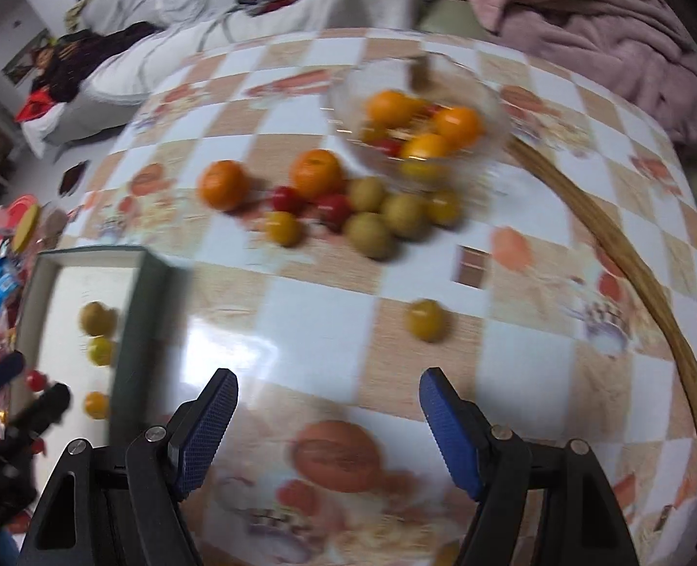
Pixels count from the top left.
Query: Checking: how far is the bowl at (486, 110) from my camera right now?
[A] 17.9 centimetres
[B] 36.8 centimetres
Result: A
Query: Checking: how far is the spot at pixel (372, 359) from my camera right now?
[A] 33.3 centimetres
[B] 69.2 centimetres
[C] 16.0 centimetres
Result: C
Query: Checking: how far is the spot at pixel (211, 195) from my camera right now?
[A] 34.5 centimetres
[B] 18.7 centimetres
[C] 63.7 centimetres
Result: B
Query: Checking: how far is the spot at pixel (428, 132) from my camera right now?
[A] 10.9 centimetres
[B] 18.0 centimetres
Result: B
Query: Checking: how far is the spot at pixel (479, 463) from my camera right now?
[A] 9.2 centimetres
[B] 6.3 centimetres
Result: B
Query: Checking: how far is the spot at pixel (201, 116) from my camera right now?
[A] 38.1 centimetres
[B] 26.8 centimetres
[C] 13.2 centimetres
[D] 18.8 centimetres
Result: B
